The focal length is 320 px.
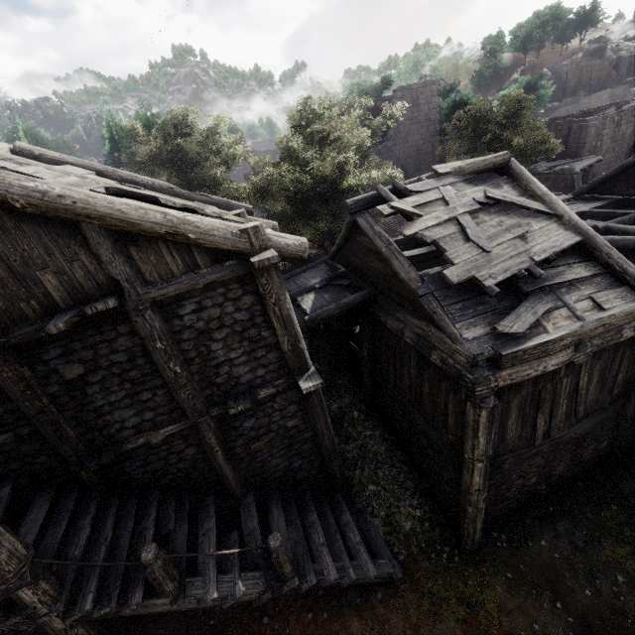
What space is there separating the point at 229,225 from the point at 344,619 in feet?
30.1

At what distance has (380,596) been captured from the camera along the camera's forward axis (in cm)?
766

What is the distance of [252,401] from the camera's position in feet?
23.5

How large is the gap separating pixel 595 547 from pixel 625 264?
689 cm

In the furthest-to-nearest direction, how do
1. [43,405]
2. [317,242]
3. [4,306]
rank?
[317,242]
[43,405]
[4,306]

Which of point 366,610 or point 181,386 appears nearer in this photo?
point 181,386

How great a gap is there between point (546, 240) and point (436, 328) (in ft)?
11.9

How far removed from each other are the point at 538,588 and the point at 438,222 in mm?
8836

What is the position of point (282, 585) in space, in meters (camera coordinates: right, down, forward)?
(-0.72, 5.52, 6.53)

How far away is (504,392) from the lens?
6754mm

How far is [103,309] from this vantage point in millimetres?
5230

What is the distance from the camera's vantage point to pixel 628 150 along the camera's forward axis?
29.8 meters

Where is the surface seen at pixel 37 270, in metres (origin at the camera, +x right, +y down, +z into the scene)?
(-4.55, -0.76, 5.15)

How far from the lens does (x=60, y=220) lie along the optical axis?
16.4 feet

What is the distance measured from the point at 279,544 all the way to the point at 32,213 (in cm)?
705

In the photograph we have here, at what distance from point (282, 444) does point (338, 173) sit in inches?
397

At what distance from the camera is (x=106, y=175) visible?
8.56m

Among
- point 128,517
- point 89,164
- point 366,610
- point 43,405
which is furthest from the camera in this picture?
point 89,164

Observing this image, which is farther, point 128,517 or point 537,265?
point 537,265

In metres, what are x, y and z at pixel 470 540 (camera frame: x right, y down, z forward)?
(3.78, 5.49, 7.83)

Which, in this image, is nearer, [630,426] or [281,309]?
[281,309]

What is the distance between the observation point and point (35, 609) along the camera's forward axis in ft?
15.4

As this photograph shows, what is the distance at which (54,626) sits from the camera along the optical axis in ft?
16.2
